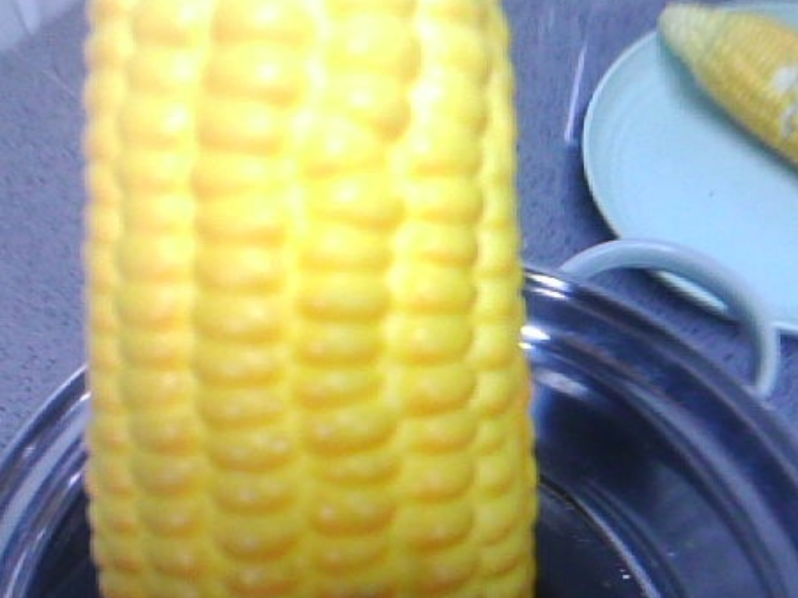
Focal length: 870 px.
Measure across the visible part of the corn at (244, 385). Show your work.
Real size ≈ 4.3 cm
Opposite edges: (90, 387), (527, 383)
Size in pixels = √((527 − 90)² + (387 − 383)²) = 437 px
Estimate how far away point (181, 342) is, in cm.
7.7
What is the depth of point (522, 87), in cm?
47.6
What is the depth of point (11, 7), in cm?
53.0
